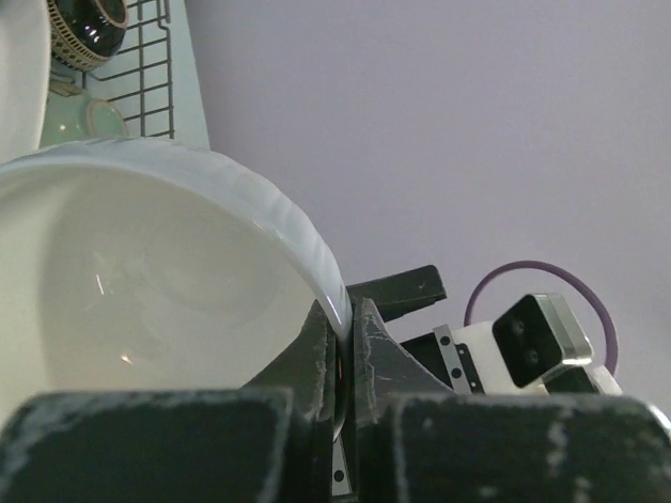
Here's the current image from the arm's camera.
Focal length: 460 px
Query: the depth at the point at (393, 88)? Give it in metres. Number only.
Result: 0.803
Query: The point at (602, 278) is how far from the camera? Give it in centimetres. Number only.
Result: 75.5
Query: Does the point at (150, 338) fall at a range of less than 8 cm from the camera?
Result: No.
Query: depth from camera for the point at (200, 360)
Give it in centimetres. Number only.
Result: 17.5
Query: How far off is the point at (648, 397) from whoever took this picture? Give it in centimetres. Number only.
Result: 75.6
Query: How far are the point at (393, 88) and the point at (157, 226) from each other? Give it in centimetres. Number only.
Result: 72.8
